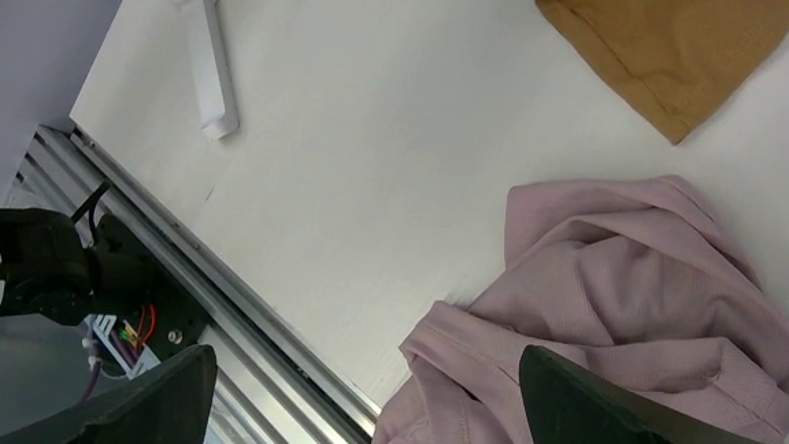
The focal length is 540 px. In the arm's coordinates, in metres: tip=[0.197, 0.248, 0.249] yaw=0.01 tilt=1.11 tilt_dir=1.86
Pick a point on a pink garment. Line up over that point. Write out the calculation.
Pink garment: at (623, 276)
Spot straight below the gripper: (551, 368)
Offset right in the image ≈ 0.052 m
Offset up in the image ≈ 0.052 m
Image right, in the arm's axes = (cos(yaw), sin(yaw)) = (cos(0.01), sin(0.01)) = (1.000, 0.010)
Image up, in the arm's axes = (-sin(yaw), cos(yaw)) = (-0.010, 1.000)
Move = offset right · image right + offset up · image up = 0.052 · (1.000, 0.010) + 0.052 · (-0.010, 1.000) = (0.051, 0.053) m
Goal = tip + move = (0.197, 0.248) + (0.051, 0.053) = (0.248, 0.301) m
Distance to move = √(0.051² + 0.053²) = 0.074 m
Lined up before moving (within 0.02 m)? 0.074 ≥ 0.02, so no
